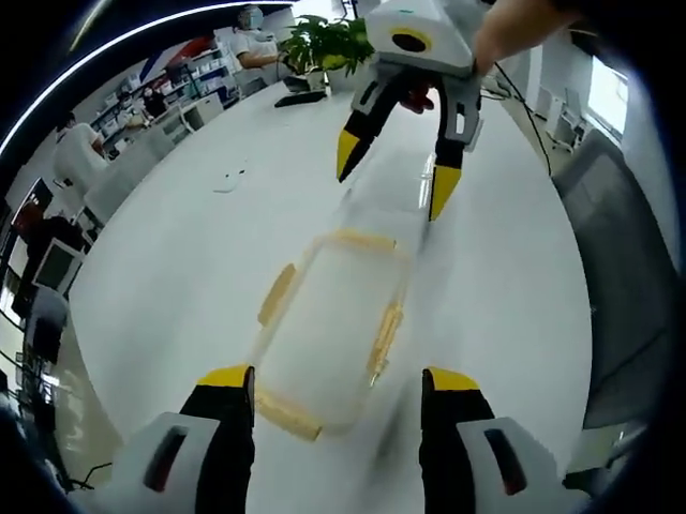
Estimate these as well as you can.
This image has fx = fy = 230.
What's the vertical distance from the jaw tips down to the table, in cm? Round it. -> 6 centimeters
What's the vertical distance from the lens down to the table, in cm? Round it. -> 19 centimeters
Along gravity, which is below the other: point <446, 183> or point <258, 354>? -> point <258, 354>
